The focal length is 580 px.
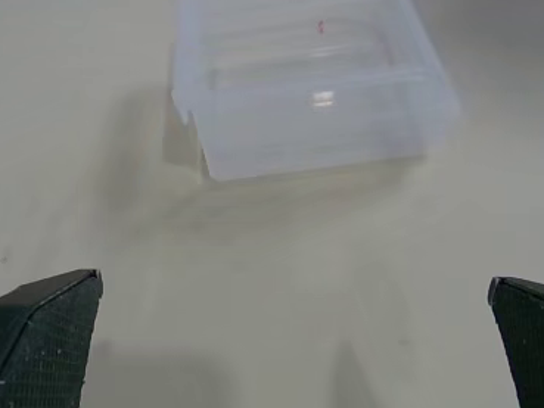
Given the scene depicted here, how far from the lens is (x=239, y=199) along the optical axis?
9.11 inches

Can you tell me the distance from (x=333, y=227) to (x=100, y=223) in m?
0.092

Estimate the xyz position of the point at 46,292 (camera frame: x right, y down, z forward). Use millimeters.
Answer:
(-33, 13, 82)

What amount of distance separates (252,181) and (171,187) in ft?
0.110

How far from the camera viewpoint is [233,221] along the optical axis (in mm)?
224

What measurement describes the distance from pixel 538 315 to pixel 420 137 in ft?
0.514

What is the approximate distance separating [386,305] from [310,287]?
2.6cm

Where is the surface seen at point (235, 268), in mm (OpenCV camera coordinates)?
(-13, 23, 207)

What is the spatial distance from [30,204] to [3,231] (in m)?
0.017

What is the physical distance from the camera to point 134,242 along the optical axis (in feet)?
0.724

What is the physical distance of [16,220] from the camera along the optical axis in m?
0.235

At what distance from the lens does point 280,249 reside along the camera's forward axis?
212 millimetres

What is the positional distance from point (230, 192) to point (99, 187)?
57 mm

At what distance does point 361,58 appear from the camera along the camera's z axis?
27.9cm

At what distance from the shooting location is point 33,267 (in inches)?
8.49

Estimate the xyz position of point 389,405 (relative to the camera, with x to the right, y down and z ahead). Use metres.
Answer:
(0.034, 0.059, 0.165)

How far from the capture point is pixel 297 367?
0.580 feet

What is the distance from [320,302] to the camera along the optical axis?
19.3 cm
